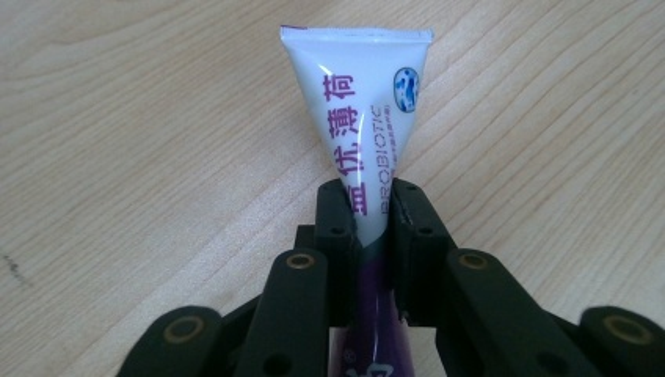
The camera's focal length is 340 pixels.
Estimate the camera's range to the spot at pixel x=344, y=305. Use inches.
3.2 inches.
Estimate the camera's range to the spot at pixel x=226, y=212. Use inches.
5.2 inches.
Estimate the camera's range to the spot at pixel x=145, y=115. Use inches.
5.4 inches.
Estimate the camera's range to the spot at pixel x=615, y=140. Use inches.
5.4 inches.
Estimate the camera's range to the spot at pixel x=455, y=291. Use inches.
2.6 inches.
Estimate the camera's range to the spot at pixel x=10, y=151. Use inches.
5.3 inches.
